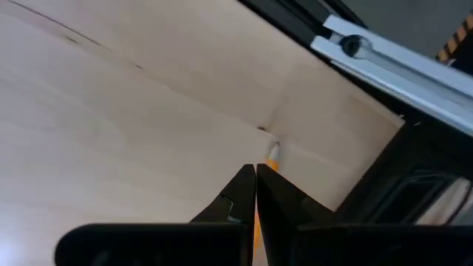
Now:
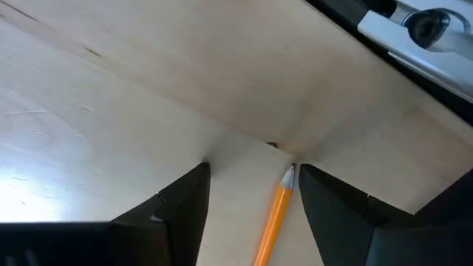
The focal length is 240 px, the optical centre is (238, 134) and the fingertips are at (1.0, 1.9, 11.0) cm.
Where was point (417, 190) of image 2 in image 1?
[360, 156]
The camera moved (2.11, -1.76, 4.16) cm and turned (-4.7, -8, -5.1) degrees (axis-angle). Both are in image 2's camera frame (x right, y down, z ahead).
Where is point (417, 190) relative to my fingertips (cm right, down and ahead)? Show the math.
In image 1: (360, 156)
Lens distortion: small
With the camera's turn undone = (360, 156) rotated by (4.7, 8, 5.1) degrees = (403, 150)
Shift in y = 150 - 190 = -40 px
Pixels from centre = 150 - 134 = 16 px
Depth = (focal length × move down - pixels from centre × move ahead) / shift = (240 × (-1.76) - 16 × 4.16) / (-40) = (-422.4 - 66.56) / (-40) = -488.96 / (-40) = 12.2 cm
Right of the camera = (x - centre x) × depth / focal length = (417 - 238) × 12.2 / 240 = 9.1 cm
Down from the camera = (y - centre y) × depth / focal length = (190 - 134) × 12.2 / 240 = 2.8 cm
Offset = (right, down, depth) - fingertips = (9.1, 2.8, 12.2) - (1.0, 1.9, 11.0) = (8.1, 0.9, 1.2) cm
Between the fingers? no
